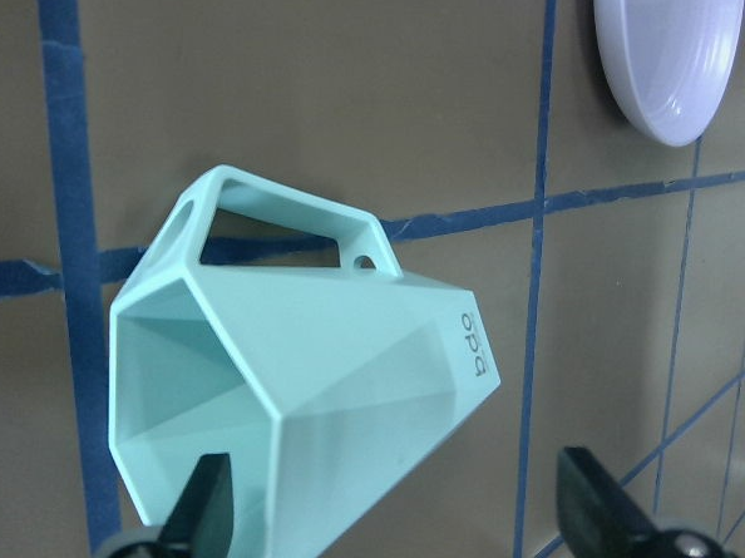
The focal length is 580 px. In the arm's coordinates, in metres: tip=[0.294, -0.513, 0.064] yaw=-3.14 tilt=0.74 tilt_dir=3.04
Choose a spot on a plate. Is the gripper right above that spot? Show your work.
Plate: pixel (667, 11)
Where the gripper would land: (392, 467)
Error right in the image ~ 0.330 m
Error up in the image ~ 0.173 m
Image right, in the arm's axes = (cos(yaw), sin(yaw)) = (cos(-3.14), sin(-3.14)) = (-1.000, -0.002)
Image up, in the arm's axes = (-sin(yaw), cos(yaw)) = (0.002, -1.000)
Move = error right * image right + error up * image up = 0.330 * (-1.000, -0.002) + 0.173 * (0.002, -1.000) = (-0.330, -0.174) m
Target = tip + move = (0.294, -0.513) + (-0.330, -0.174) = (-0.036, -0.687) m
Length of the move = sqrt((-0.330)**2 + (-0.174)**2) = 0.373 m
Lined up (within 0.02 m)? 0.373 >= 0.02, so no
